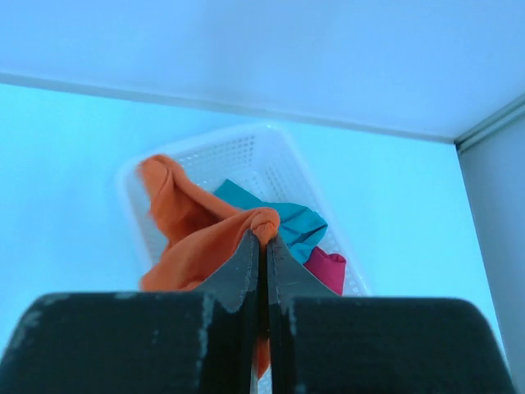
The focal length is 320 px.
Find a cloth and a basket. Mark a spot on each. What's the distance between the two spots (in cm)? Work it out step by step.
Cloth: pixel (326, 267), depth: about 45.1 cm
Basket: pixel (257, 156), depth: about 54.4 cm
Gap in the image plane: about 19.5 cm
Depth gap = 54.4 - 45.1 = 9.3 cm
Total distance = sqrt(gap in the image plane^2 + depth gap^2) = sqrt(19.5^2 + 9.3^2) = 21.6 cm
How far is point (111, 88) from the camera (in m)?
0.569
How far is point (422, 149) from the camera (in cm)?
69.7
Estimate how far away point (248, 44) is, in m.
0.492
